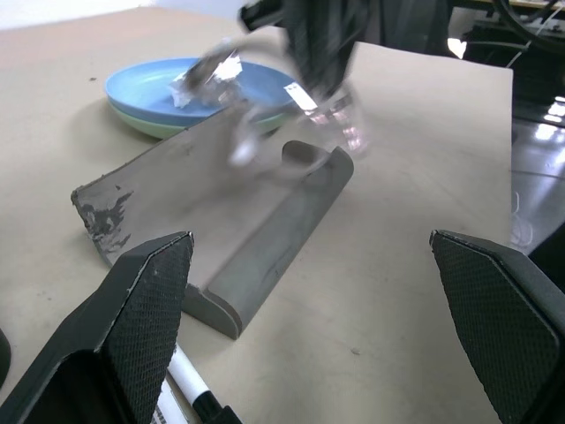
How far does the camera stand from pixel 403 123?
13.79 inches

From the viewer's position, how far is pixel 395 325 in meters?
0.160

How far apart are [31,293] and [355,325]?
0.153 metres

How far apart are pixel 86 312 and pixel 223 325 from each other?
0.304 ft

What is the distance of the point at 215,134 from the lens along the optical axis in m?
0.223

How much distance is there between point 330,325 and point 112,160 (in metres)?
0.205

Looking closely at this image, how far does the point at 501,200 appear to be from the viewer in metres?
0.254

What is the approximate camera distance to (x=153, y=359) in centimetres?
7.2

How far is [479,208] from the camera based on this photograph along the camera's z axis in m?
0.243

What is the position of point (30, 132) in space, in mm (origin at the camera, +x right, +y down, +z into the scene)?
(-213, -70, 287)

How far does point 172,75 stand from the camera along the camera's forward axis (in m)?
0.362

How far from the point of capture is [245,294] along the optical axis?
153mm

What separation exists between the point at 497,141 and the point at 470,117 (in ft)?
0.192

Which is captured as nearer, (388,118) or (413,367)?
(413,367)

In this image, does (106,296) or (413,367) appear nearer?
(106,296)

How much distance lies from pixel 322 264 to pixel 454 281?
0.103 metres

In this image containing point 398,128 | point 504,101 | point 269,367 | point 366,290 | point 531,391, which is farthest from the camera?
point 504,101

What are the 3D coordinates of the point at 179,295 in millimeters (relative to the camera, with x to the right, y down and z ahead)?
(-27, 21, 91)

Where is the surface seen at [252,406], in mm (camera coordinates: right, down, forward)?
(-11, 71, 128)

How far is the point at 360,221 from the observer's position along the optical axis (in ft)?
0.728

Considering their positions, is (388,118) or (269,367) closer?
(269,367)

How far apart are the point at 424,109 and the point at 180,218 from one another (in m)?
0.310

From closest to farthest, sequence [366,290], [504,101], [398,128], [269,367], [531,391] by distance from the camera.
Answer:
[531,391] < [269,367] < [366,290] < [398,128] < [504,101]
